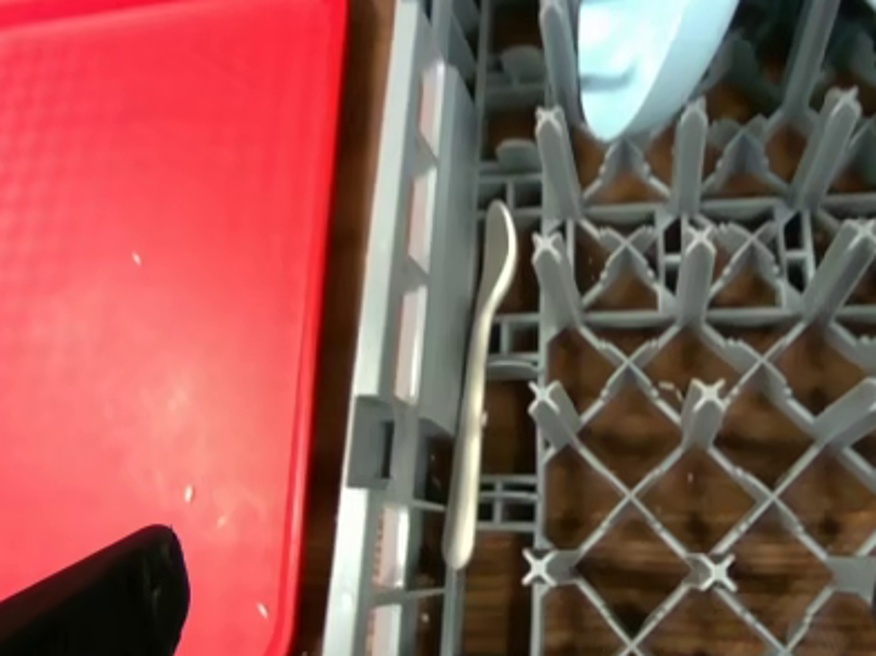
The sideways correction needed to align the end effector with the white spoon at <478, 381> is 0.023 m left.
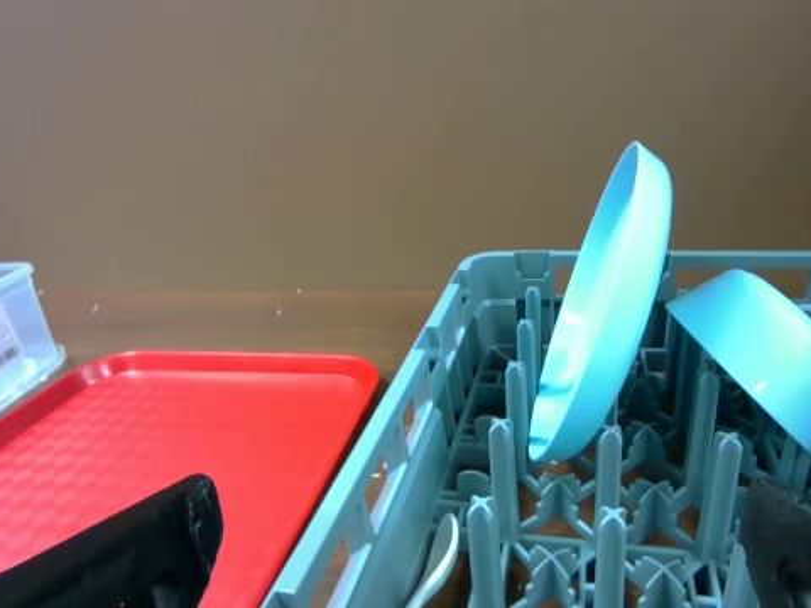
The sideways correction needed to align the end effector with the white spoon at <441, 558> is 0.021 m left.
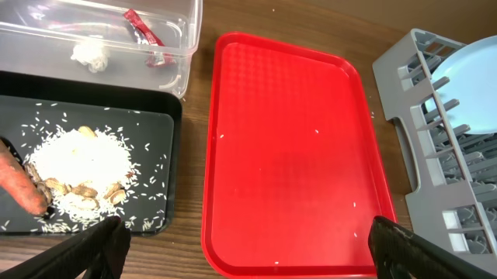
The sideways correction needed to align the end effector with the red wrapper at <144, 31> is 0.165 m left.
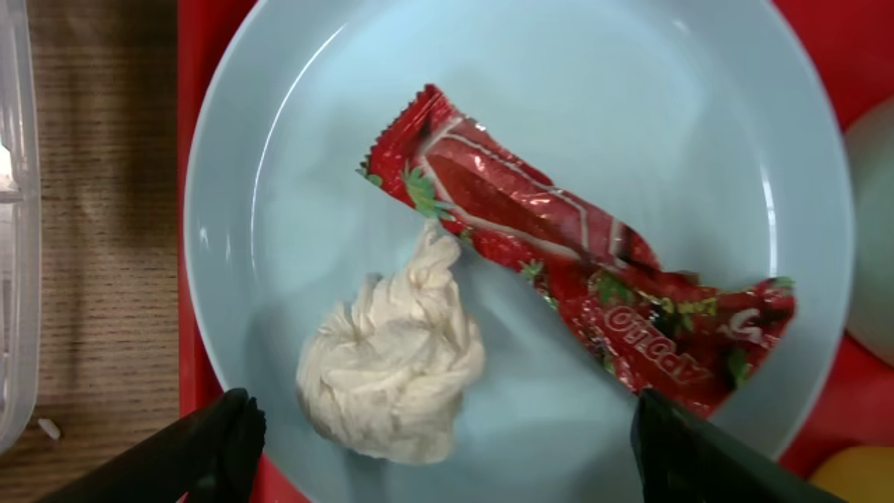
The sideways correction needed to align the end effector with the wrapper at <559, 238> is 0.029 m right.
